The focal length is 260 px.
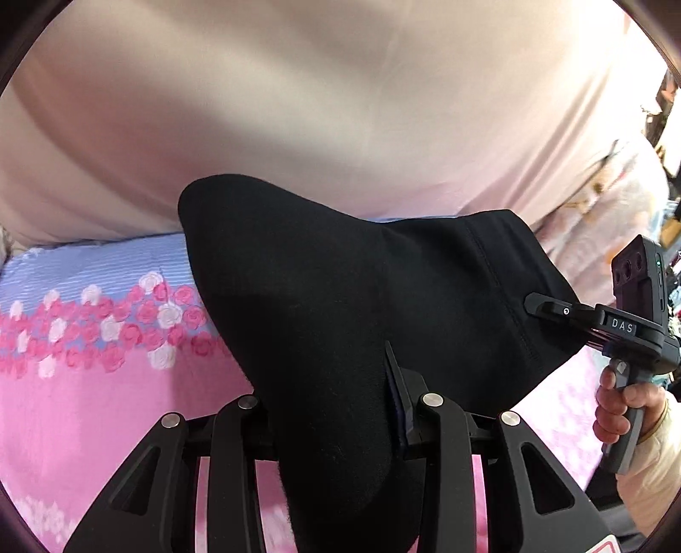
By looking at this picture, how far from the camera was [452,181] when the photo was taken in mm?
349

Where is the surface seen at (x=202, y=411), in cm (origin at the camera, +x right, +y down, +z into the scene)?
(-14.5, 13.1, 22.0)

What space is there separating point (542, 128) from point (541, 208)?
0.886 feet

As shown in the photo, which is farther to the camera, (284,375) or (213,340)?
(213,340)

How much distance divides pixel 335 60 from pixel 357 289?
188 mm

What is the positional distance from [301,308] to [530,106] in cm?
40.0

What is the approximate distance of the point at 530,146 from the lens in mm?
314

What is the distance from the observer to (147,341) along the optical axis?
0.242 metres

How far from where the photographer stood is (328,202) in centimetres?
32.4

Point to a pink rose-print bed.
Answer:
[85,409]

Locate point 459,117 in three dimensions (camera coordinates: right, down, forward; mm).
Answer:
(136, -195, 238)

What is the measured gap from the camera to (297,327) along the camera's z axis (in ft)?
0.386

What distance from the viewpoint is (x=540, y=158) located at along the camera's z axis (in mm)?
348

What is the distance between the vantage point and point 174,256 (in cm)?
32.2

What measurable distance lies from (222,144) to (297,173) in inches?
3.46

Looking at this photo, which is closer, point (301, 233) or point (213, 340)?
point (301, 233)

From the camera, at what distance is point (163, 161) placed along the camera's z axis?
7.75 inches

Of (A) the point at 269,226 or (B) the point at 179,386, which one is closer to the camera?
(A) the point at 269,226
